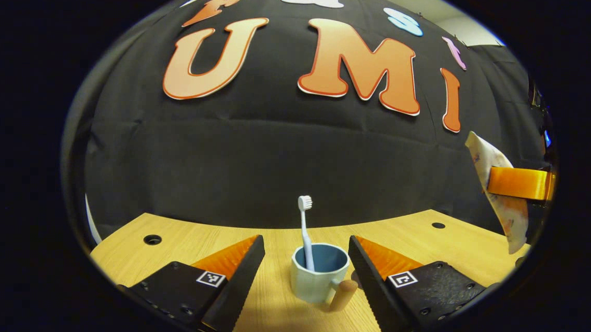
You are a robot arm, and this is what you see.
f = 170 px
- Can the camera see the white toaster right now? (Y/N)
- N
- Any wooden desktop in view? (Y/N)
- Y
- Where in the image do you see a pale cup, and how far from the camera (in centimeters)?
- <315, 282>, 16.6 centimeters
